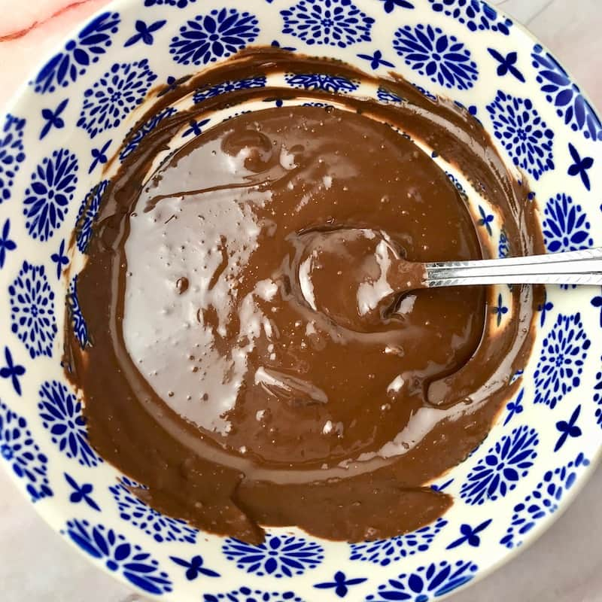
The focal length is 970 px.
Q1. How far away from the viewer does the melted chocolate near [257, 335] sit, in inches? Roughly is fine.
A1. About 11 in

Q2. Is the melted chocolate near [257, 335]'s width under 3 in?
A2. No

